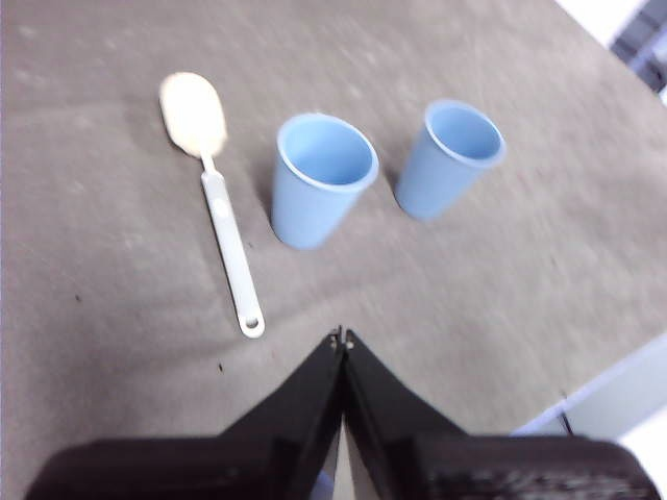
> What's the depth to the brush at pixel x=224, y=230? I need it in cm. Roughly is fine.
43 centimetres.
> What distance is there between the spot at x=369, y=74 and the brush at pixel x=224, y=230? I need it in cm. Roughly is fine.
~34 centimetres
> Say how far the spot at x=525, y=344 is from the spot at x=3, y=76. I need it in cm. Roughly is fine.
That's roughly 58 centimetres.
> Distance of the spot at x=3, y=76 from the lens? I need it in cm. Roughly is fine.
Estimated at 46 centimetres.
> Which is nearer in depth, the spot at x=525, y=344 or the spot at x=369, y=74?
It's the spot at x=525, y=344.
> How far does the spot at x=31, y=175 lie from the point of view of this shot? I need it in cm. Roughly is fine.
Approximately 41 centimetres.
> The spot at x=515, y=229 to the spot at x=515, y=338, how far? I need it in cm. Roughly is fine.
It's about 15 centimetres.
